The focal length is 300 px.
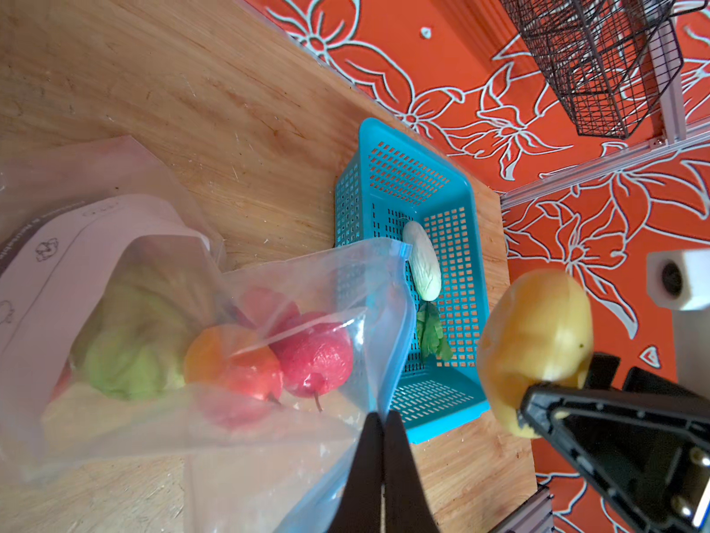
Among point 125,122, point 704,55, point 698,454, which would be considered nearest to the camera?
point 698,454

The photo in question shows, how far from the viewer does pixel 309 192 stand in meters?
0.419

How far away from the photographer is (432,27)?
17.48 inches

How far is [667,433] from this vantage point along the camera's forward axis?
129 millimetres

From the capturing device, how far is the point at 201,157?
33.8 centimetres

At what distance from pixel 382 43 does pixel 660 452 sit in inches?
21.75

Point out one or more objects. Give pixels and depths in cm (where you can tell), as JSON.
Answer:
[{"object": "yellow potato", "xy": [536, 332], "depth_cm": 15.2}, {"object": "teal perforated basket", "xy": [408, 152], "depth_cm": 42.1}, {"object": "clear zip-top bag", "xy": [270, 285]}, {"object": "green cabbage", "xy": [132, 356]}, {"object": "orange mango", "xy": [232, 363]}, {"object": "white cucumber", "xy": [423, 263], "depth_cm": 48.8}]

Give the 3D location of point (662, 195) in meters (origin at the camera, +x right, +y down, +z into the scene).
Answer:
(0.710, -0.153, 0.622)

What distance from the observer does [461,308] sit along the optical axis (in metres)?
0.488

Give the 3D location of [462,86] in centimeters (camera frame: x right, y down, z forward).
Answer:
(20.6, -32.0, 54.0)

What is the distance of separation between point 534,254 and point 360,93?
0.644 metres

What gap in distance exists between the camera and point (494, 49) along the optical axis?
1.543 feet

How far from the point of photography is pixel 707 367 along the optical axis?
0.150m

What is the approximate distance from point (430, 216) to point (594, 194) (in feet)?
1.724

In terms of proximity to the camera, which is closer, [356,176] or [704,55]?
[356,176]

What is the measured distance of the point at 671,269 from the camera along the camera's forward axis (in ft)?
0.523

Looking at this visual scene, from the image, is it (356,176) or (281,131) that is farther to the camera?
(281,131)

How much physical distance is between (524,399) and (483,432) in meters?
0.518
